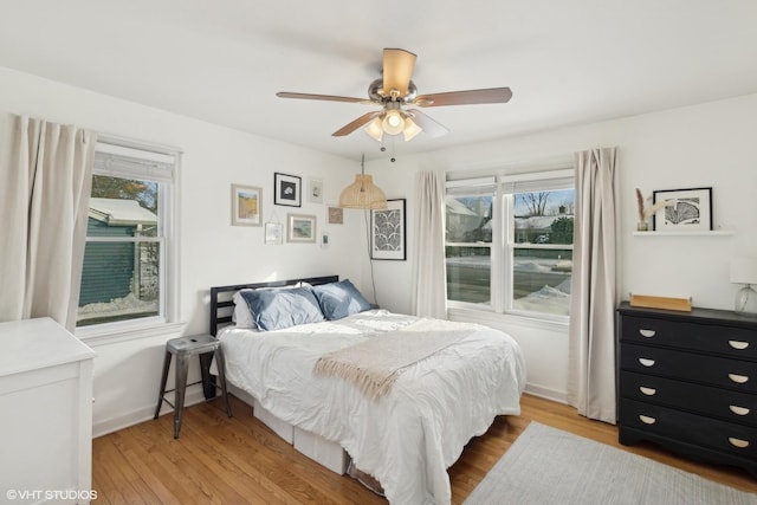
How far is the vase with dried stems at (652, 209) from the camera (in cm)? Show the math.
Edges: (640, 189), (640, 230)
Physical span ≈ 33.4 cm
Apparent span = 230 − 189 = 41 px
Focal length ≈ 360 px
Depth = focal length × physical span / apparent span = 360 × 33.4 / 41 = 293.3 cm
